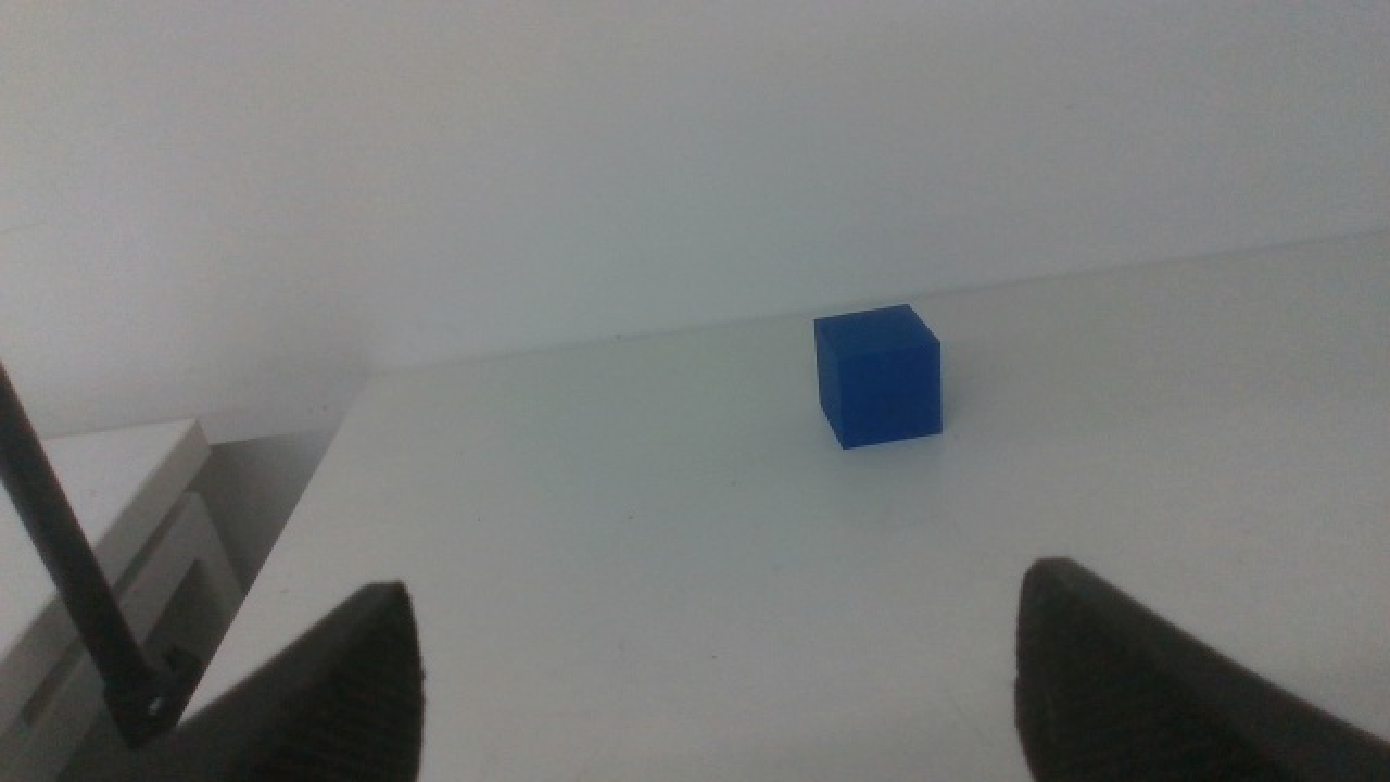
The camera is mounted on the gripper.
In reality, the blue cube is 5.9 centimeters wide.
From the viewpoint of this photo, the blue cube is 47.0 centimeters away.
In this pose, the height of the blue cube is 5.4 centimeters.
